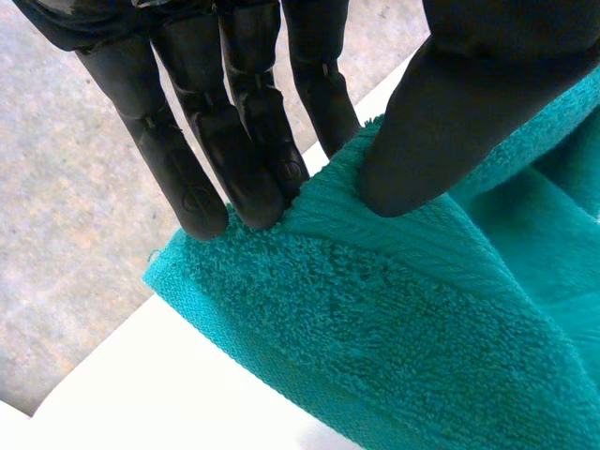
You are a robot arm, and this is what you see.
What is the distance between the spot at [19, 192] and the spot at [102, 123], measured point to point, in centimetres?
15.9 centimetres

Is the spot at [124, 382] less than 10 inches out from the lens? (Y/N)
N

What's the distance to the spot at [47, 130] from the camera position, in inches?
21.5 inches

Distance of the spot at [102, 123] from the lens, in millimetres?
577 millimetres

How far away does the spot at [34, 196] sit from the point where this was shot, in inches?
21.7 inches

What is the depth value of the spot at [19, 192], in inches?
21.4 inches

